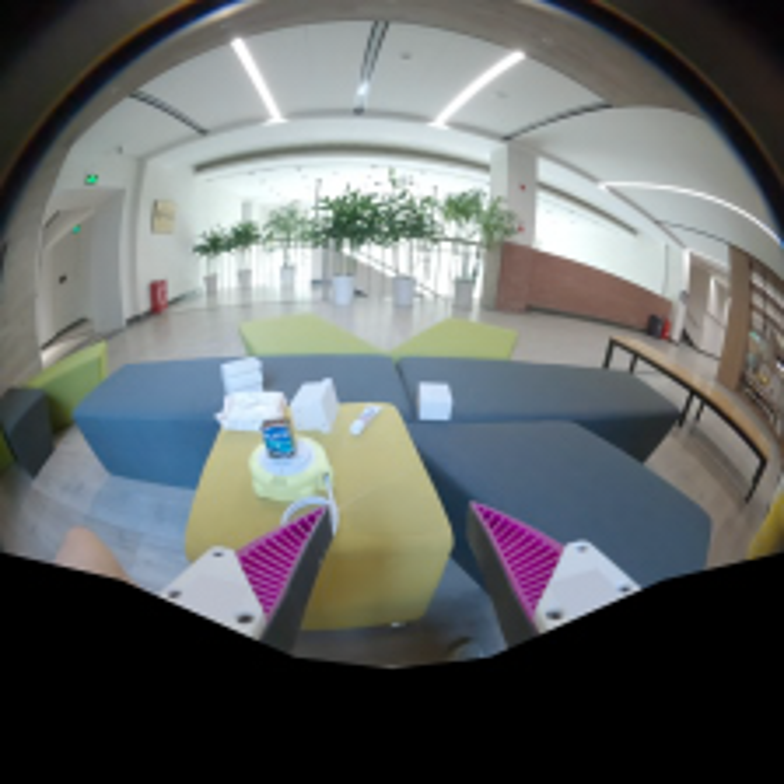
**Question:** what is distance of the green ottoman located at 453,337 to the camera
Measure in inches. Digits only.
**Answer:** 60

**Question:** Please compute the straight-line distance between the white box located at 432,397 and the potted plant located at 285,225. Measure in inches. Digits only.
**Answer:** 235

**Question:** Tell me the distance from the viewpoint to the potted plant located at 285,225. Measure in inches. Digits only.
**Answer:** 205

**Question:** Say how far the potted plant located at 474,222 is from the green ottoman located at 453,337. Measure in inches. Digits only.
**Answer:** 135

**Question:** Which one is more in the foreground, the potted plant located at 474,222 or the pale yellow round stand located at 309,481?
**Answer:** pale yellow round stand

